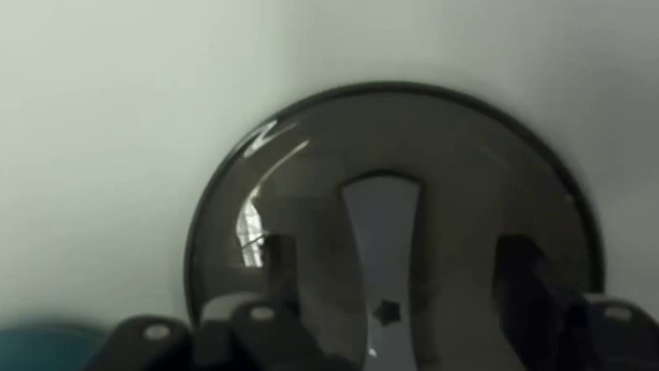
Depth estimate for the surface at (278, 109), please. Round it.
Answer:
Approx. 19 centimeters
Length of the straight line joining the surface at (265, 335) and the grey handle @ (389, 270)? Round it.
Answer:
Approx. 7 centimeters
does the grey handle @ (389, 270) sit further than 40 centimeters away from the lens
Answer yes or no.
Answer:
No
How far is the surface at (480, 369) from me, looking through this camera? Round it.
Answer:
Approx. 20 centimeters
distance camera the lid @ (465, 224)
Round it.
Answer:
Approx. 19 centimeters
